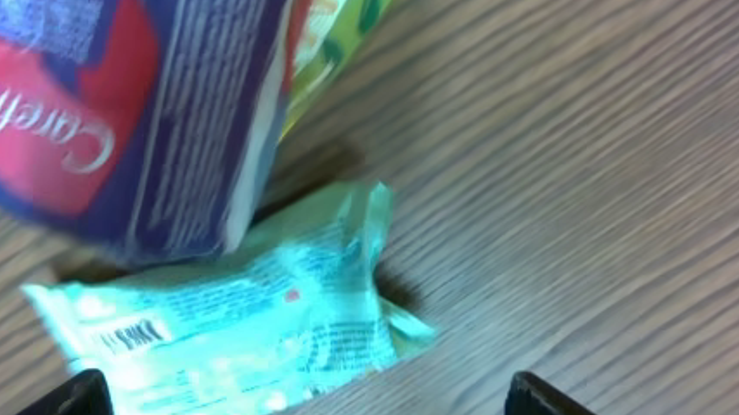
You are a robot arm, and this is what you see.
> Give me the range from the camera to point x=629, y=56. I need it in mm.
213 millimetres
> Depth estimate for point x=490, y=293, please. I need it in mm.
235 millimetres
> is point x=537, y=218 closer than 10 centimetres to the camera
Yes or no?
No
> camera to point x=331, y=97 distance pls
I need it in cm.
19.6 centimetres
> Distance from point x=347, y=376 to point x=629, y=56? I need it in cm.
15.4 centimetres
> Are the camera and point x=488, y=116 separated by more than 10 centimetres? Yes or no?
Yes
